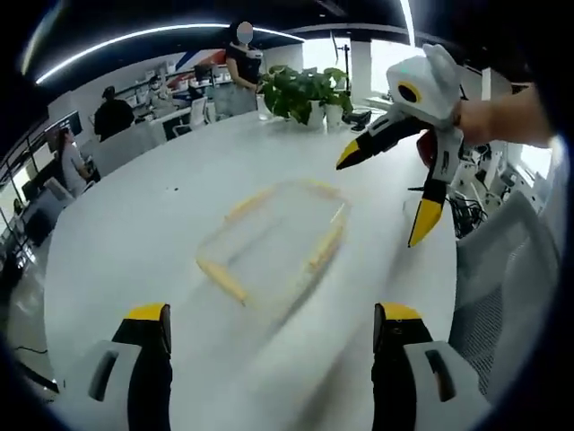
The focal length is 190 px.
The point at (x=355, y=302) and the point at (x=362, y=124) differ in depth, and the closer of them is the point at (x=355, y=302).
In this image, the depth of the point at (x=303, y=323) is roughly 18.0 centimetres.
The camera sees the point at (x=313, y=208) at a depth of 31.9 centimetres.
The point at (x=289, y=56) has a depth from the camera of 357.7 centimetres.
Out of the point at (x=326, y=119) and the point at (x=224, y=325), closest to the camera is the point at (x=224, y=325).
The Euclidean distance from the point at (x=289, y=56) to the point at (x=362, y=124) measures 467.4 centimetres.
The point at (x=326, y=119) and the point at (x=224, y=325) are 77.6 centimetres apart.
